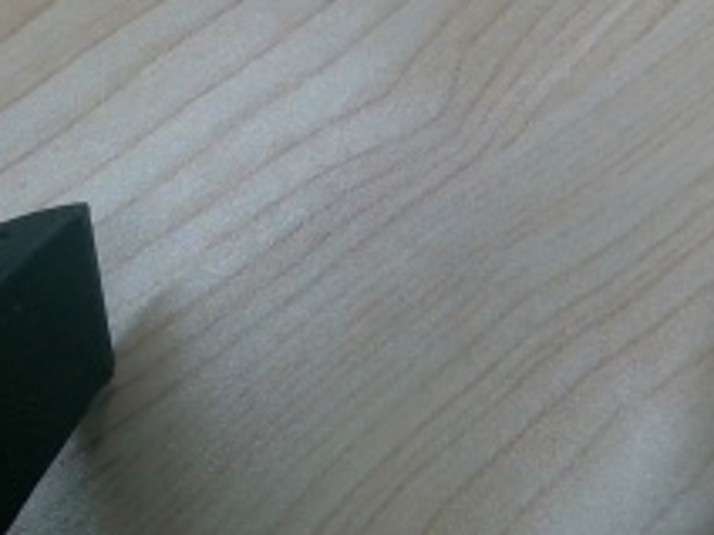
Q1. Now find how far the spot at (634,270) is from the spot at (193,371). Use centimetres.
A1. Approximately 6.4 centimetres.

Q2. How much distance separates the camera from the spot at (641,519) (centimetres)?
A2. Looks like 9.2 centimetres.

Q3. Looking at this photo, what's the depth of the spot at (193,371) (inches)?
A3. Looks like 4.0 inches.

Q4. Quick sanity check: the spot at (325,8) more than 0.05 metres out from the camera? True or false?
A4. true

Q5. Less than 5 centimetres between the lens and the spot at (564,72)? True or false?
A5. false

